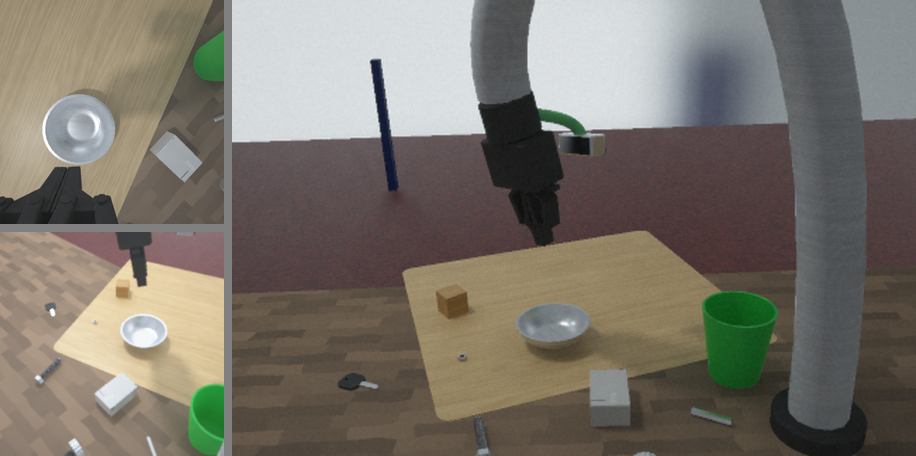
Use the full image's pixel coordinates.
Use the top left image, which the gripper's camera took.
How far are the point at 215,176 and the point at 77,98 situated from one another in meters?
0.262

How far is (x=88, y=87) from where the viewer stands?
0.748 ft

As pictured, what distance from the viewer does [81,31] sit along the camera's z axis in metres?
0.220

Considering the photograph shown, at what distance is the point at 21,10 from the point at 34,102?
0.123 metres

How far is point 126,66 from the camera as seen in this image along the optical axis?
0.764 ft

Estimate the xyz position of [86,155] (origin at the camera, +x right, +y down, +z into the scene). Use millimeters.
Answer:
(-36, 61, 219)

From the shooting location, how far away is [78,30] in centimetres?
21.9

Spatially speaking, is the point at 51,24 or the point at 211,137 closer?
the point at 51,24

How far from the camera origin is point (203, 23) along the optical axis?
0.799ft

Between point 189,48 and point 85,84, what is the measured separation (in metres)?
0.168

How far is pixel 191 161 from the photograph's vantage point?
0.761 ft

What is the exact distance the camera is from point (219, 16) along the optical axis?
9.68 inches

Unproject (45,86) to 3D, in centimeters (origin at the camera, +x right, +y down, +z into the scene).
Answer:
(-9.4, -3.6, 22.0)

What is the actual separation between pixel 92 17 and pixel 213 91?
0.714ft

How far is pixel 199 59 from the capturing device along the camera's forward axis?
0.229m
